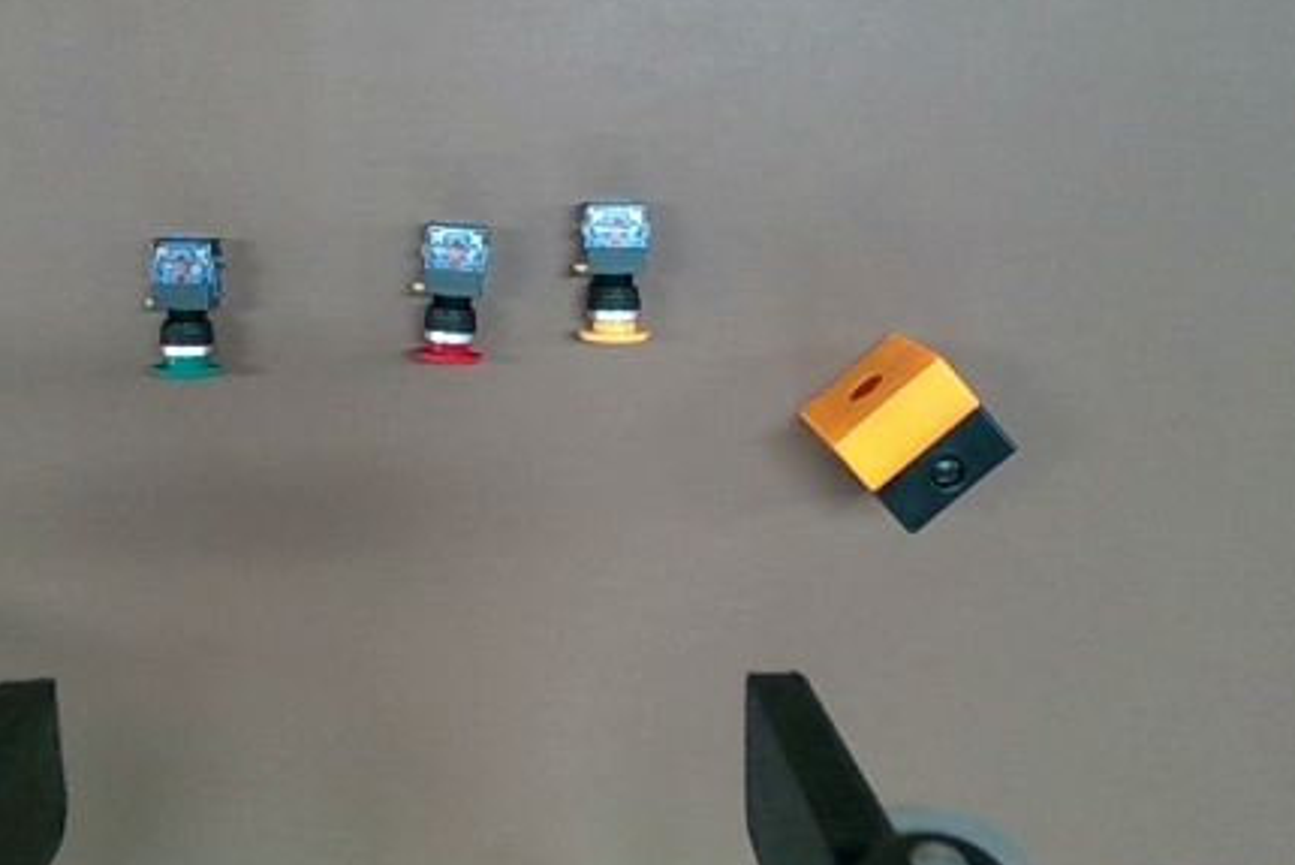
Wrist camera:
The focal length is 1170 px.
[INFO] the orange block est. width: 2.8 inches
